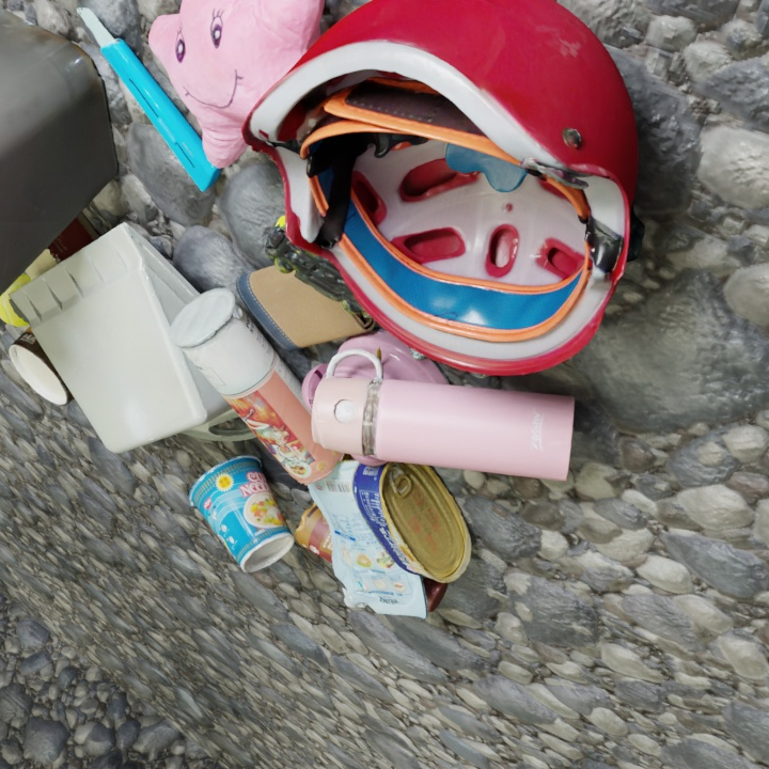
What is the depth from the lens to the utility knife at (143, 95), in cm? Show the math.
Edges: (87, 8), (213, 184)
Real size across the view ≈ 18.1 cm
Size in the image = √((213 − 87)² + (184 − 8)²) = 216 px
Focal length ≈ 980 px
Depth = focal length × real size ÷ size in the image = 980 × 18.1 ÷ 216 = 82.1 cm
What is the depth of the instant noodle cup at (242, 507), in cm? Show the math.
Edges: (218, 464), (264, 567)
Real size across the view ≈ 13.2 cm
Size in the image = √((264 − 218)² + (567 − 464)²) = 113 px
Depth = focal length × real size ÷ size in the image = 980 × 13.2 ÷ 113 = 114.5 cm
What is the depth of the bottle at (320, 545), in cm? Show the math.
Edges: (300, 521), (439, 604)
Real size across the view ≈ 18.1 cm
Size in the image = √((439 − 300)² + (604 − 521)²) = 162 px
Depth = focal length × real size ÷ size in the image = 980 × 18.1 ÷ 162 = 109.5 cm
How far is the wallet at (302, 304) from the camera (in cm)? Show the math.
Edges: (239, 279), (346, 339)
Real size across the view ≈ 10.9 cm
Size in the image = √((346 − 239)² + (339 − 279)²) = 123 px
Depth = focal length × real size ÷ size in the image = 980 × 10.9 ÷ 123 = 86.8 cm
